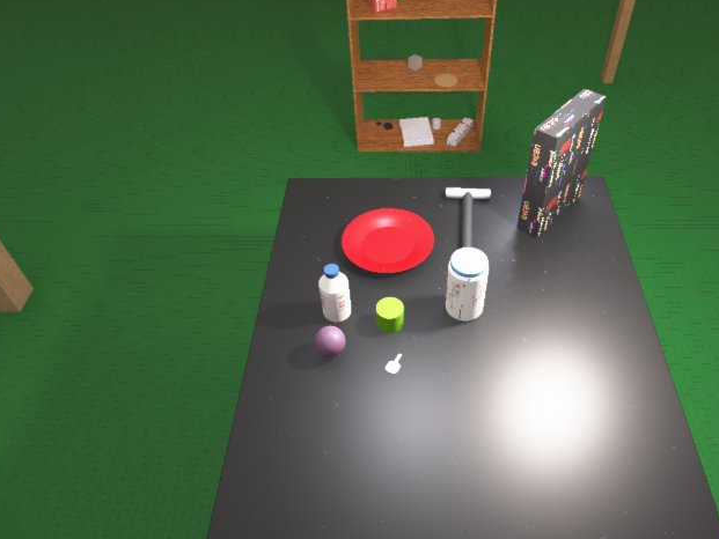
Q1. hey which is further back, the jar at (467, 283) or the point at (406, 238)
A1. the point at (406, 238)

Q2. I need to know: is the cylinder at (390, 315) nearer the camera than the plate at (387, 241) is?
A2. yes

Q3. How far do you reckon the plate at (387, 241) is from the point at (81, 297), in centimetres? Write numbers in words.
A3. one hundred forty-two centimetres

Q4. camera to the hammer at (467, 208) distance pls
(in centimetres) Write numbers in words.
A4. one hundred forty-seven centimetres

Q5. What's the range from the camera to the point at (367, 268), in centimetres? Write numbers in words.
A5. one hundred thirty-six centimetres

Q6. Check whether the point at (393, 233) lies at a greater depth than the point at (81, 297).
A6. no

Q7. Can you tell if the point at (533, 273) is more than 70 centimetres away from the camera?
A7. yes

